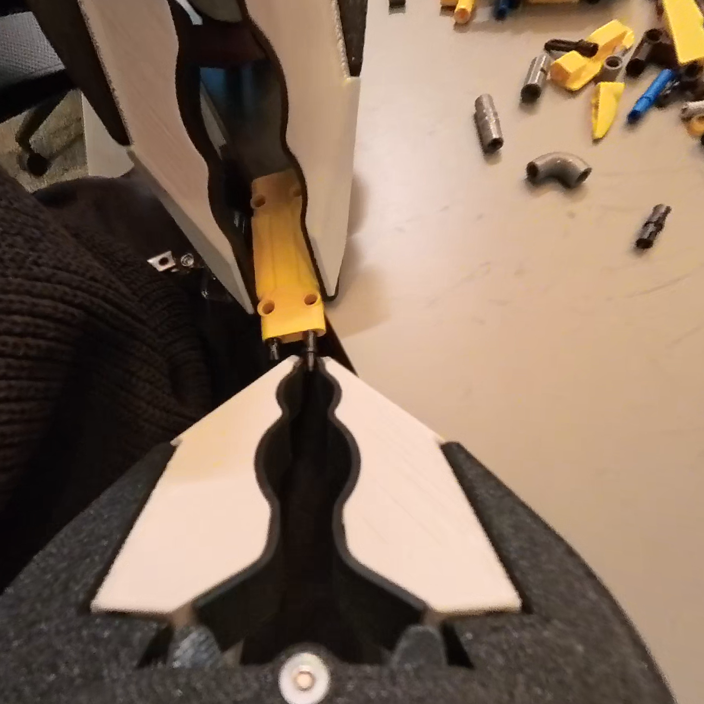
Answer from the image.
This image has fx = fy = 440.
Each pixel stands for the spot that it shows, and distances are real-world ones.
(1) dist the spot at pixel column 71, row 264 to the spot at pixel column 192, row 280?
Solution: Around 11.4 cm
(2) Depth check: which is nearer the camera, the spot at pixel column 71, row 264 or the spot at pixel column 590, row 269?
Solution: The spot at pixel column 71, row 264
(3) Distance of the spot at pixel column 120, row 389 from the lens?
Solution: Around 14.8 cm
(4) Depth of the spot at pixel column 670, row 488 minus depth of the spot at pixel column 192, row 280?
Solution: Around -12.4 cm
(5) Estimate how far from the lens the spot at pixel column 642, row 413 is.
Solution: Around 14.1 cm
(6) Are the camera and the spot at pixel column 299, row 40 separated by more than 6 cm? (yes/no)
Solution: Yes
